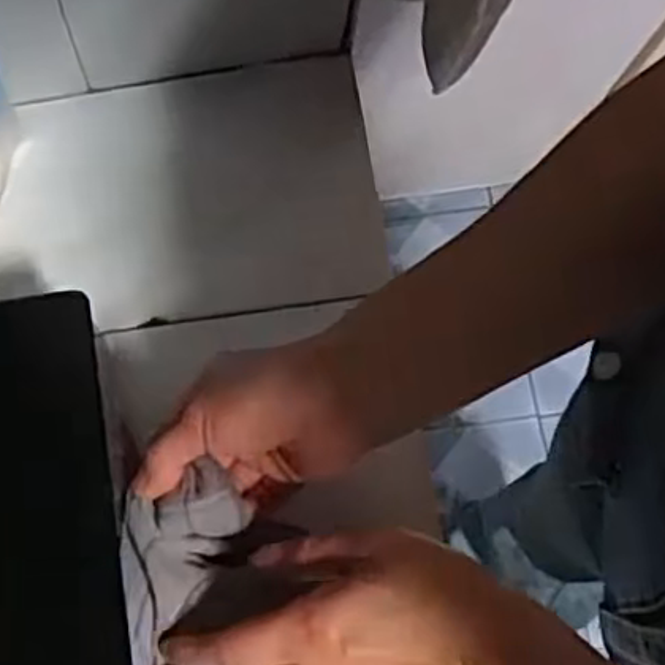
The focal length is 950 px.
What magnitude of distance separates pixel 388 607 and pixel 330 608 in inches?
0.91

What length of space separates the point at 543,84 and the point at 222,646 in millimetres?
708

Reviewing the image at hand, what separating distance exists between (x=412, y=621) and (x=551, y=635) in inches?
2.05

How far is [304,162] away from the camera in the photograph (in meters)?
0.539

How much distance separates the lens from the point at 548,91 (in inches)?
37.25

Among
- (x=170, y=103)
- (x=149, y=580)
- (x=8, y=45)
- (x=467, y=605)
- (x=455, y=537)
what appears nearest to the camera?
(x=467, y=605)

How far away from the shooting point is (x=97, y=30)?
0.489 meters

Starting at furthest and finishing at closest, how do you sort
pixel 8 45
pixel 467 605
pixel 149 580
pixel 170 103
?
1. pixel 170 103
2. pixel 8 45
3. pixel 149 580
4. pixel 467 605

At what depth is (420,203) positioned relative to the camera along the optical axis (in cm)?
130.6

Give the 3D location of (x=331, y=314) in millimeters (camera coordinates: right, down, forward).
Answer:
(-1, -10, 529)

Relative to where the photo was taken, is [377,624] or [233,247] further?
[233,247]

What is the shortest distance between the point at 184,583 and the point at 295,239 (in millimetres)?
204

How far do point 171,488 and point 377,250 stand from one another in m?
0.187

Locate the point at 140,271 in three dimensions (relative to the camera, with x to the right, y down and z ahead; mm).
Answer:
(-107, -34, 520)

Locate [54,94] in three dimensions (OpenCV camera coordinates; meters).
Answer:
(-0.160, -0.137, 0.535)

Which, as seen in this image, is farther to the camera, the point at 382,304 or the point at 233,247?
the point at 233,247

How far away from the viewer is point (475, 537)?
3.559ft

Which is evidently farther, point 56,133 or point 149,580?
point 56,133

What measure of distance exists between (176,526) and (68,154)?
231 mm

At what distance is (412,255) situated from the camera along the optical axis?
128.2 centimetres

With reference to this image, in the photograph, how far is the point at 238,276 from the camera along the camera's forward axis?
52.8 centimetres

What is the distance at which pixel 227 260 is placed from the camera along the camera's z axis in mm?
527

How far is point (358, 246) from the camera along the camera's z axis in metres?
0.532
